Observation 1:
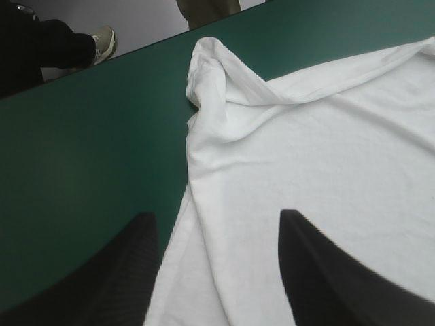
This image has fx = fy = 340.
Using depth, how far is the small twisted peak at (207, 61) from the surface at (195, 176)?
About 167 millimeters.
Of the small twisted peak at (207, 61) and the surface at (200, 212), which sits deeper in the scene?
The small twisted peak at (207, 61), I'd say.
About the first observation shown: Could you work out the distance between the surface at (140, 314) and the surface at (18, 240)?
Best guess: 404 millimeters.
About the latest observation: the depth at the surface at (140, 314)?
Its depth is about 99 millimeters.
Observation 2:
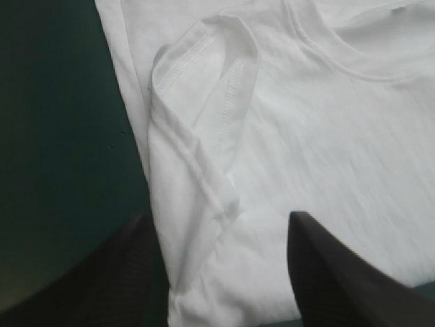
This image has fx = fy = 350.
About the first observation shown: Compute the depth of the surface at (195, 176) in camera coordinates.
It's 432 millimeters away.
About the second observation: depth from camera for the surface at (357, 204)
It's about 279 millimeters away.
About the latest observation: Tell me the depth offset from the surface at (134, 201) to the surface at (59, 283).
-178 millimeters.
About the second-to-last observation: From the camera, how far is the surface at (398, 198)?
The depth is 397 millimeters.
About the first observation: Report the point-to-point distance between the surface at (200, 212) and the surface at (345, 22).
The distance is about 339 millimeters.
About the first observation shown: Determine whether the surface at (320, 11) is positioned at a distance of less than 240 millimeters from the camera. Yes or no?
no
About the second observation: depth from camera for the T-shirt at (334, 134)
I'd estimate 290 millimeters.
